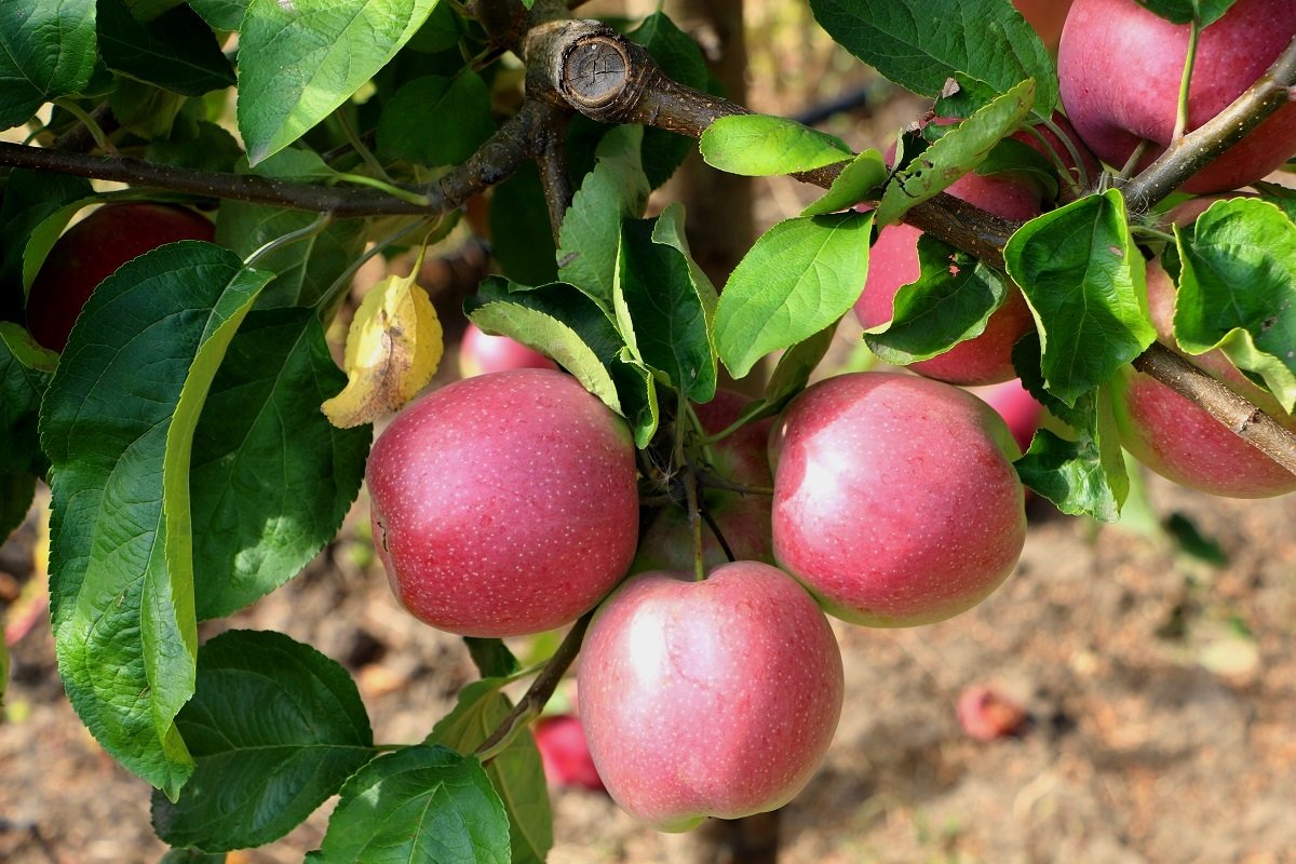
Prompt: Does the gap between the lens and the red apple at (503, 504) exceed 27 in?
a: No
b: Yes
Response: a

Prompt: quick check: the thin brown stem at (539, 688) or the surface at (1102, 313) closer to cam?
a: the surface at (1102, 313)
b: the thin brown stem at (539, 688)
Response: a

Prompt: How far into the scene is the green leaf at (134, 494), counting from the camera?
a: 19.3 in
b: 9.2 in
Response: a

